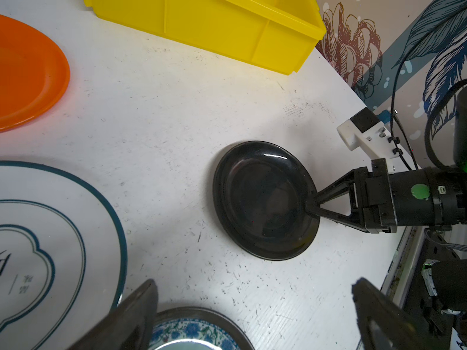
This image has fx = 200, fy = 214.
<question>To tow the white dark-rimmed plate @ (49, 250) closer to the centre of the photo, which side of it should the rope be tied to, left or right?</question>
<answer>right</answer>
<question>If you covered the left half of this photo with your hand, would most of the white dark-rimmed plate @ (49, 250) still be visible?</question>
<answer>no</answer>
